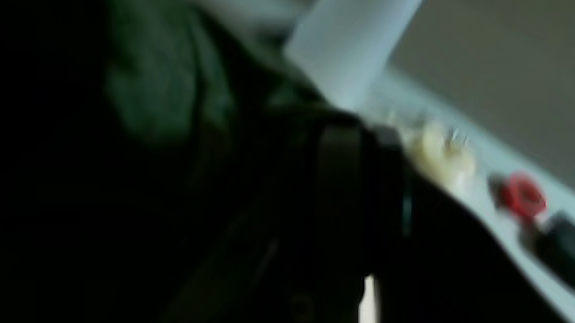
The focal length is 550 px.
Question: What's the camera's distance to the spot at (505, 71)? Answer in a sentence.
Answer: Looking through the camera, the spot at (505, 71) is about 512 mm away.

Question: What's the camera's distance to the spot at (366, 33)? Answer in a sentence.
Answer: Looking through the camera, the spot at (366, 33) is about 388 mm away.

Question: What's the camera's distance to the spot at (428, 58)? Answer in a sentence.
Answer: Looking through the camera, the spot at (428, 58) is about 527 mm away.

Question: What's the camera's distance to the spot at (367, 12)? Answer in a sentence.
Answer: Looking through the camera, the spot at (367, 12) is about 381 mm away.

